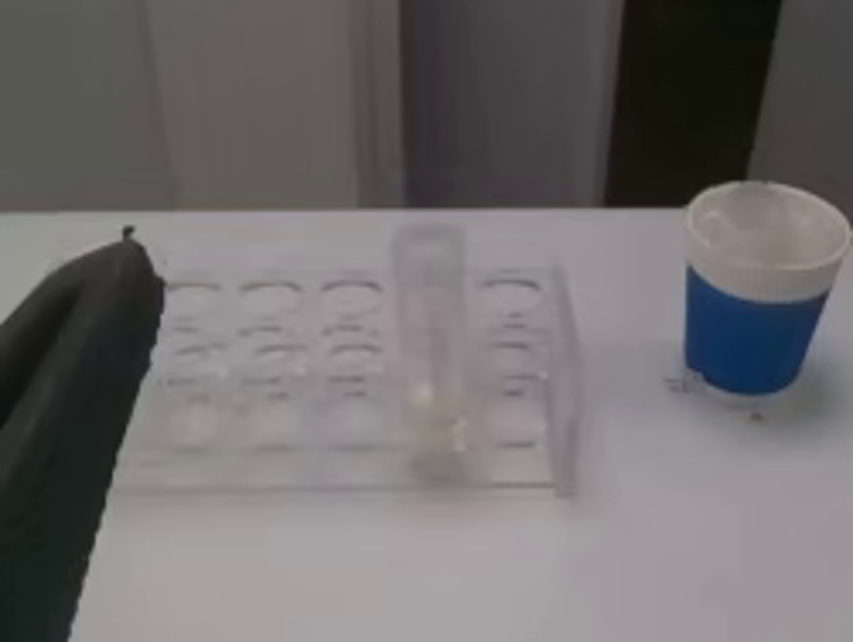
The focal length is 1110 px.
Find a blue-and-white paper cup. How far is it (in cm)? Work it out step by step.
Position in the image: (762, 227)
Endpoints: (769, 182), (769, 391)
Span in the image = 391 − 182 = 209 px
True span ≈ 10.2 cm
Depth = focal length × true span ÷ span in the image = 1110 × 10.2 ÷ 209 = 54.2 cm
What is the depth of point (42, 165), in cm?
153.1
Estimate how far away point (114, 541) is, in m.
0.48
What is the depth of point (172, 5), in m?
1.36
